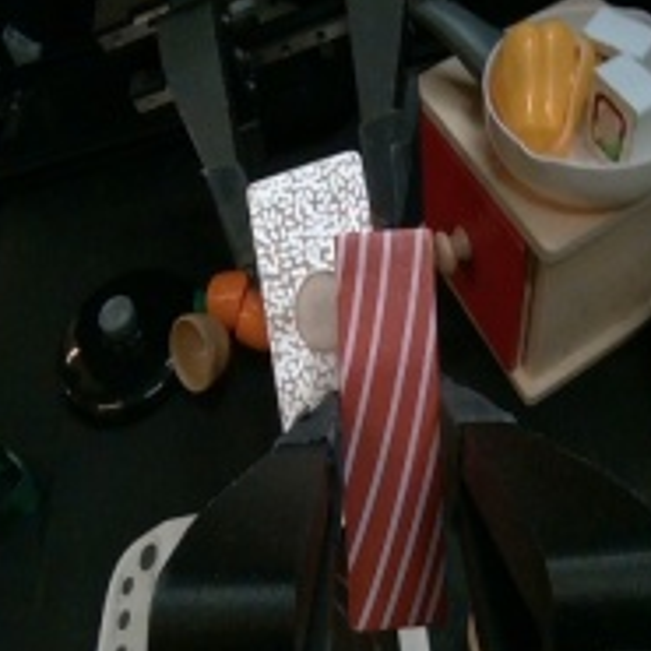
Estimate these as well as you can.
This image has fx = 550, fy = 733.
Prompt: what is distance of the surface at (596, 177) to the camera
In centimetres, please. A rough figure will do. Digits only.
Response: 27

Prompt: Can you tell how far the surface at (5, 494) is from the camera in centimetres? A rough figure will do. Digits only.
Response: 39

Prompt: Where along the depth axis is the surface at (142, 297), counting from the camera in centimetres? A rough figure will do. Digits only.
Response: 47

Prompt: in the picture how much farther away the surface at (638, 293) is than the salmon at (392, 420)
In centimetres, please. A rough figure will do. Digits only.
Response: 24

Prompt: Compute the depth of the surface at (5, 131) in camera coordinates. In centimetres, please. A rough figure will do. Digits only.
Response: 64

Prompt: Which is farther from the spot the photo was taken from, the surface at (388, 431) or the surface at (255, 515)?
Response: surface at (388, 431)

